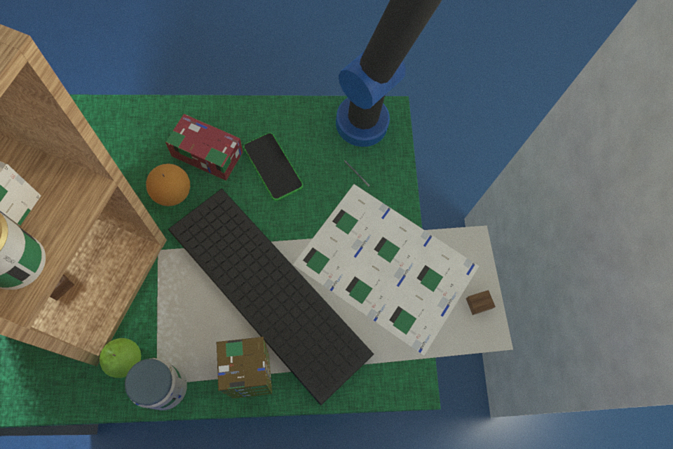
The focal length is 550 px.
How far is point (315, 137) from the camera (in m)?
1.15
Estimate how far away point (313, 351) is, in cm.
97.7
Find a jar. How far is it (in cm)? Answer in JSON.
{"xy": [155, 384], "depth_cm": 83.6}
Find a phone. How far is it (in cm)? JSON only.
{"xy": [273, 166], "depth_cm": 111.0}
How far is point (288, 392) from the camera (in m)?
0.97
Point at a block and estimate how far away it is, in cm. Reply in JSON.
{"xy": [480, 302], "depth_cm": 102.9}
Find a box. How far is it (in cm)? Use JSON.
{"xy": [243, 367], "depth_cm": 78.5}
